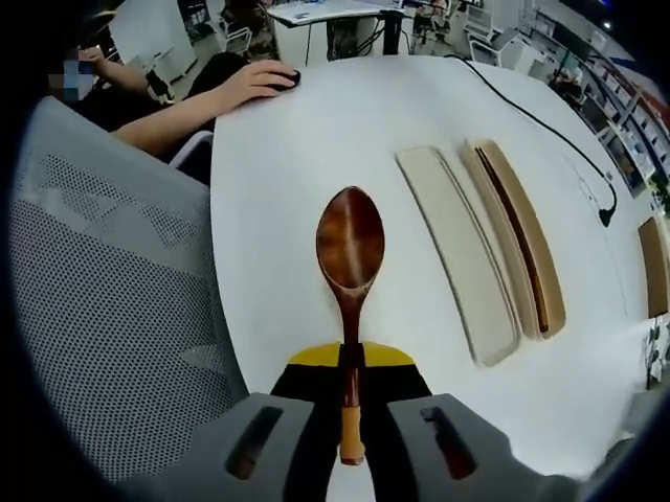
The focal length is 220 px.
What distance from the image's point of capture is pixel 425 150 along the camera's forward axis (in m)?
0.23

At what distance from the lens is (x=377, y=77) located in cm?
31.3

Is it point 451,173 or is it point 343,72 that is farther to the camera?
point 343,72

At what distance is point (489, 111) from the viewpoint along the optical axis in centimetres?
28.2

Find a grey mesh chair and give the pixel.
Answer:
(115,314)

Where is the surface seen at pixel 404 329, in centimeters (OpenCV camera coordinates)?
(4.6, 6.8, 16.4)

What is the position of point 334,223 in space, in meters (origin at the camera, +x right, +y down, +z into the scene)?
(-0.007, -0.013, 0.133)

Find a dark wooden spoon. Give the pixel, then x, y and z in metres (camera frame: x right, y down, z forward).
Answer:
(350,251), at (0.002, 0.004, 0.130)

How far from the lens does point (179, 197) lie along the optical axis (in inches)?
7.52

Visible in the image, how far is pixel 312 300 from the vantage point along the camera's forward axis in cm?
17.5

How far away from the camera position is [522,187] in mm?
186

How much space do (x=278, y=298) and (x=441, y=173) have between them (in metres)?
0.21

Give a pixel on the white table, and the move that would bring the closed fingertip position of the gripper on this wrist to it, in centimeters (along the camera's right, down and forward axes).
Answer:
[314,136], offset (-5.0, -18.9, 12.1)

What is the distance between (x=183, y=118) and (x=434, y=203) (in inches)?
16.38

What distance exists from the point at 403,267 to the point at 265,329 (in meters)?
0.13

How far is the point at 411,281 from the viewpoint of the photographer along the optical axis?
0.586 ft

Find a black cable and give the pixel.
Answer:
[539, 121]

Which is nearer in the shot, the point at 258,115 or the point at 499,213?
the point at 499,213

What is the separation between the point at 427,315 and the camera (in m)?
0.17

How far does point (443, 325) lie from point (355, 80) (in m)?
0.39

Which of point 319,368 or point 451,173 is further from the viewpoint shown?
point 451,173
